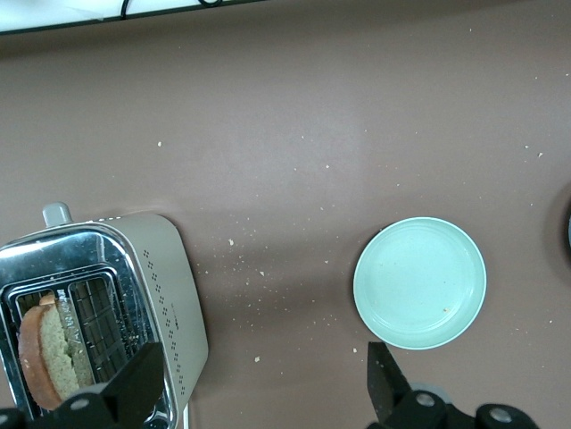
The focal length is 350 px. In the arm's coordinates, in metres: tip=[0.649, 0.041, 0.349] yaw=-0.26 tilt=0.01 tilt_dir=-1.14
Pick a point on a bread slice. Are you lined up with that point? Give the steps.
Bread slice: at (50, 375)
Where the gripper would land: (280, 237)
Offset right in the picture ~ -0.202 m
Offset up in the picture ~ -0.088 m
Picture right, in the arm's axes = (cos(yaw), sin(yaw)) = (cos(-0.26), sin(-0.26)) = (0.966, -0.257)
Picture up, in the arm's axes = (-sin(yaw), cos(yaw)) = (0.257, 0.966)
Move = offset right * picture right + offset up * picture up = -0.202 * (0.966, -0.257) + (-0.088) * (0.257, 0.966) = (-0.218, -0.033) m
Target = tip + move = (0.649, 0.041) + (-0.218, -0.033) = (0.431, 0.008) m
Length of the move = sqrt((-0.218)**2 + (-0.033)**2) = 0.220 m
Lined up (within 0.02 m)? 0.220 >= 0.02, so no
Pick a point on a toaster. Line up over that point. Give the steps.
Toaster: at (118, 273)
Where the gripper would land: (280, 237)
Offset right in the picture ~ -0.154 m
Offset up in the picture ~ -0.005 m
Picture right, in the arm's axes = (cos(yaw), sin(yaw)) = (cos(-0.26), sin(-0.26)) = (0.966, -0.257)
Picture up, in the arm's axes = (-sin(yaw), cos(yaw)) = (0.257, 0.966)
Move = offset right * picture right + offset up * picture up = -0.154 * (0.966, -0.257) + (-0.005) * (0.257, 0.966) = (-0.150, 0.035) m
Target = tip + move = (0.649, 0.041) + (-0.150, 0.035) = (0.499, 0.076) m
Length of the move = sqrt((-0.150)**2 + 0.035**2) = 0.154 m
Lined up already (within 0.02 m)? 0.154 >= 0.02, so no
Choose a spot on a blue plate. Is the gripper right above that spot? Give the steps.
Blue plate: at (419, 281)
Where the gripper would land: (280, 237)
Offset right in the picture ~ 0.211 m
Offset up in the picture ~ -0.072 m
Picture right, in the arm's axes = (cos(yaw), sin(yaw)) = (cos(-0.26), sin(-0.26)) = (0.966, -0.257)
Picture up, in the arm's axes = (-sin(yaw), cos(yaw)) = (0.257, 0.966)
Move = offset right * picture right + offset up * picture up = 0.211 * (0.966, -0.257) + (-0.072) * (0.257, 0.966) = (0.185, -0.124) m
Target = tip + move = (0.649, 0.041) + (0.185, -0.124) = (0.834, -0.083) m
Length of the move = sqrt(0.185**2 + (-0.124)**2) = 0.223 m
Lined up (within 0.02 m)? 0.223 >= 0.02, so no
